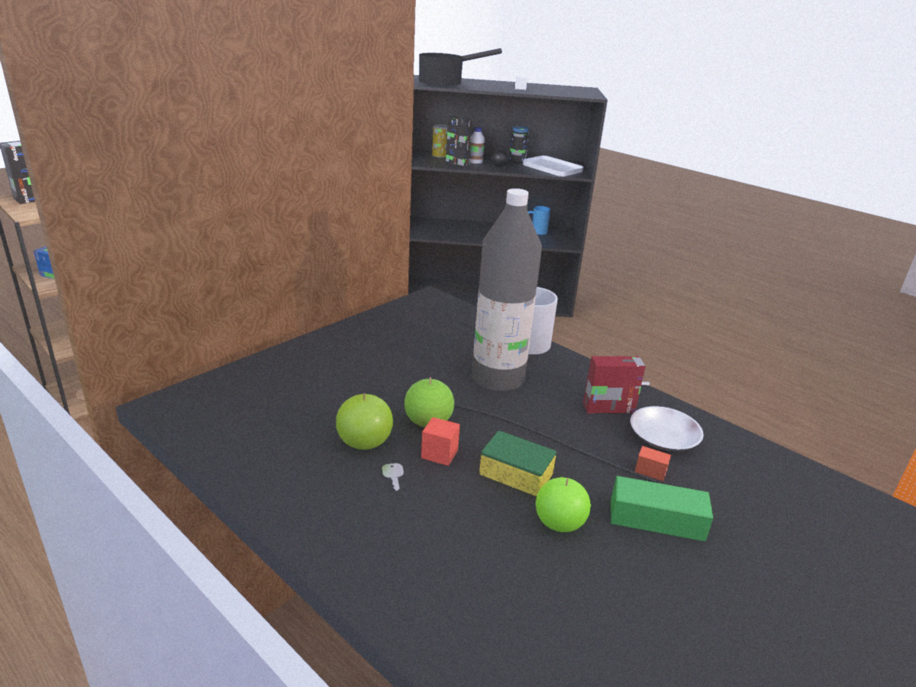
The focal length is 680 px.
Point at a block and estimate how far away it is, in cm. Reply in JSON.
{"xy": [653, 463], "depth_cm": 91.8}
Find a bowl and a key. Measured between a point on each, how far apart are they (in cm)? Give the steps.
Bowl: at (666, 428), depth ≈ 102.3 cm
Key: at (393, 474), depth ≈ 89.6 cm
Offset in the image plane ≈ 39.9 cm
Depth offset = 102.3 - 89.6 = 12.7 cm
Straight-line distance = sqrt(offset in the image plane^2 + depth offset^2) = sqrt(39.9^2 + 12.7^2) = 41.9 cm
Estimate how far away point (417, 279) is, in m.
3.186
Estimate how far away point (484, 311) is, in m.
1.042
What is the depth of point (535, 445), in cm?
91.0
